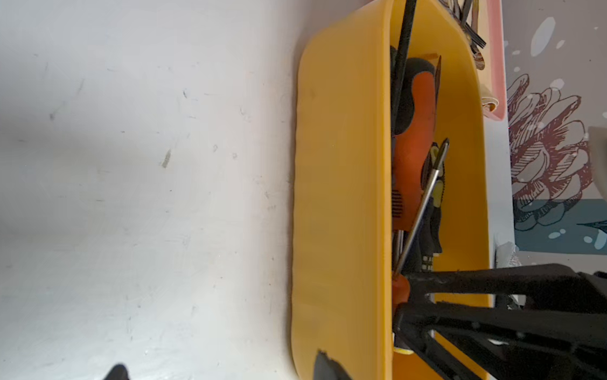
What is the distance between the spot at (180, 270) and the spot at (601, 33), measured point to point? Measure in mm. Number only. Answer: 831
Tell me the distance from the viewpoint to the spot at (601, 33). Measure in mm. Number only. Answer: 723
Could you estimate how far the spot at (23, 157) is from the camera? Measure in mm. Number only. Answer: 108
